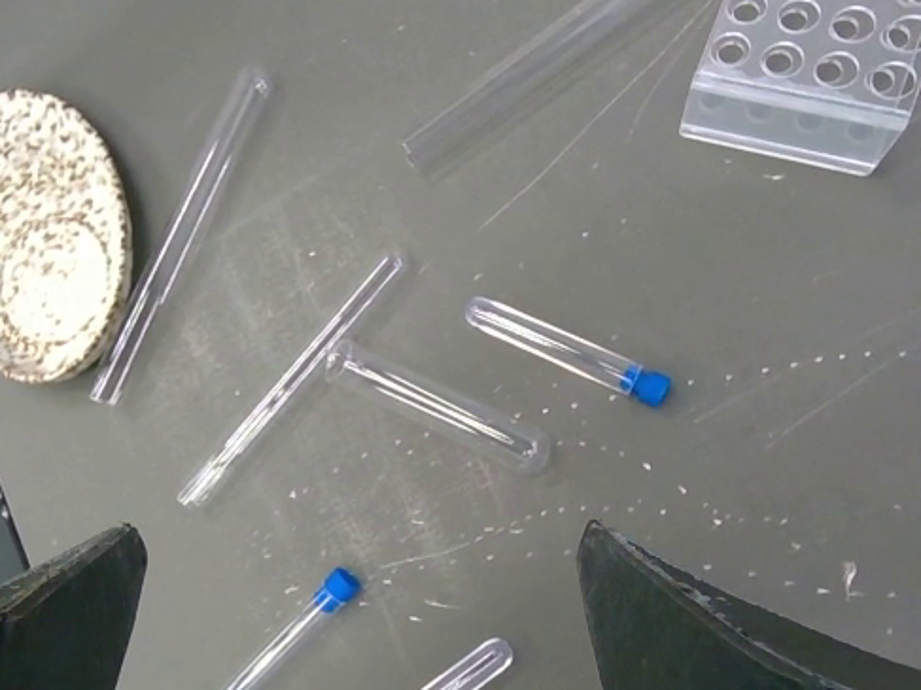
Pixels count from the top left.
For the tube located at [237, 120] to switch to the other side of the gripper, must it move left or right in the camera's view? right
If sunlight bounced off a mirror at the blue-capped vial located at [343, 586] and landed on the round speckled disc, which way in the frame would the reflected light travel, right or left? left
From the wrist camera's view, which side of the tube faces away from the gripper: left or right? left
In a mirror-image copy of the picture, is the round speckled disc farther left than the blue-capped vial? no
